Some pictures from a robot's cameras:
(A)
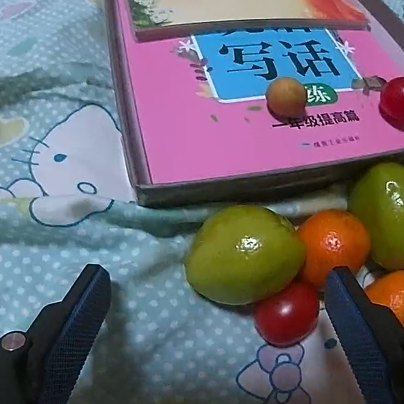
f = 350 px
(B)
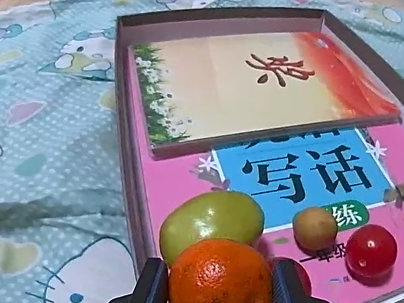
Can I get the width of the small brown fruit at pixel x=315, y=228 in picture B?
About 2.4 centimetres, judging by the image.
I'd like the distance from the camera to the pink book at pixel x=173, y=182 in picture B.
Its depth is about 21.4 centimetres.
